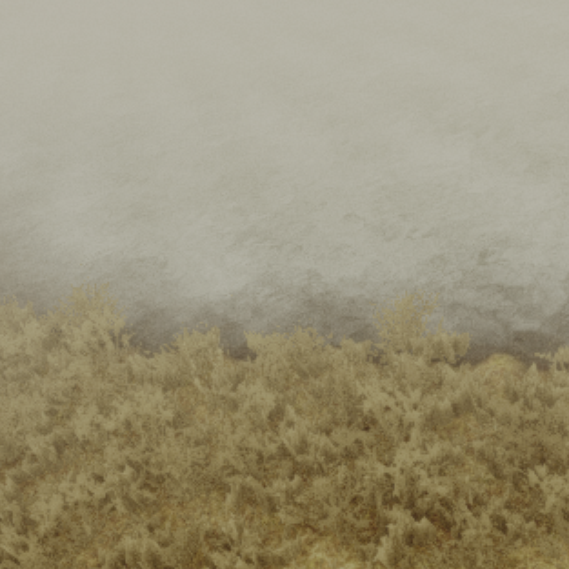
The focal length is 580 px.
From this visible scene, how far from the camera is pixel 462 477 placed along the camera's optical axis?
13.8 ft

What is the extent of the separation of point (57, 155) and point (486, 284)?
11.9 meters

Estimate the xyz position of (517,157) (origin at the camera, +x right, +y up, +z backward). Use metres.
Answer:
(4.14, 2.19, -10.52)

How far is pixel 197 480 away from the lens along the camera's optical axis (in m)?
5.02

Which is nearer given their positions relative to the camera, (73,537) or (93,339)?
(73,537)

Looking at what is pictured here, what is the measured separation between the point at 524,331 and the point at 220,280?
13.9 feet

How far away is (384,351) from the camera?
20.4 feet

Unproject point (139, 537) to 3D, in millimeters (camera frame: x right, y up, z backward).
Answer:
(-1229, -2156, -4751)

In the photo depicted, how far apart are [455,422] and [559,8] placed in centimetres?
1891

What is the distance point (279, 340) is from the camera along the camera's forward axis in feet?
21.1

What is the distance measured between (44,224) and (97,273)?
286 centimetres

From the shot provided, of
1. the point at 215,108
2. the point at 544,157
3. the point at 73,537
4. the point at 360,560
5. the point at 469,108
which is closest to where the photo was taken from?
the point at 360,560

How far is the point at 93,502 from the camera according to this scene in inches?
190

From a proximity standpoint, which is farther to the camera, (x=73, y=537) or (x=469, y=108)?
(x=469, y=108)

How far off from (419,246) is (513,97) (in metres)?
6.67

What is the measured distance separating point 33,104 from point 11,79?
6.07m

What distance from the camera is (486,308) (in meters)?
6.83

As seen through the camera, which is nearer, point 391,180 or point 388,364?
point 388,364

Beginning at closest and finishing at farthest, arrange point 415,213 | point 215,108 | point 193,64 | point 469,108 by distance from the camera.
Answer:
point 415,213 < point 469,108 < point 215,108 < point 193,64

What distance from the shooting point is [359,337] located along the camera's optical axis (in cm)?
672

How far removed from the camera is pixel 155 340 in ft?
24.3

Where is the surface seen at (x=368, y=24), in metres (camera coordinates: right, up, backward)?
(3.16, 9.46, -22.83)

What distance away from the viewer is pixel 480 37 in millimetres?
18214
